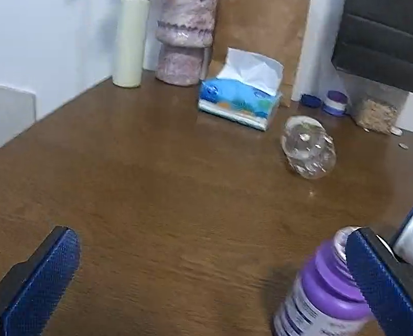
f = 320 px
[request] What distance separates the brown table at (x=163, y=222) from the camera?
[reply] Approximately 317 mm
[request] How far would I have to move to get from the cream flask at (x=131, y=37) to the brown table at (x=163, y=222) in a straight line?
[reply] Approximately 429 mm
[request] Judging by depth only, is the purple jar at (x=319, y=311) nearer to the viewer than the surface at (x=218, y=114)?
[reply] Yes
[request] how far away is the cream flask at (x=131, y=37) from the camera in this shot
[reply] Approximately 586 mm
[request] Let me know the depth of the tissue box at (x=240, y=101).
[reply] Approximately 544 mm
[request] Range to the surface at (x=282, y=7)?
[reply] Approximately 620 mm
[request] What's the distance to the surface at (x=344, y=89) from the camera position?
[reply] Approximately 741 mm
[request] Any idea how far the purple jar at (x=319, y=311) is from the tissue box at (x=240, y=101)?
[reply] Approximately 424 mm
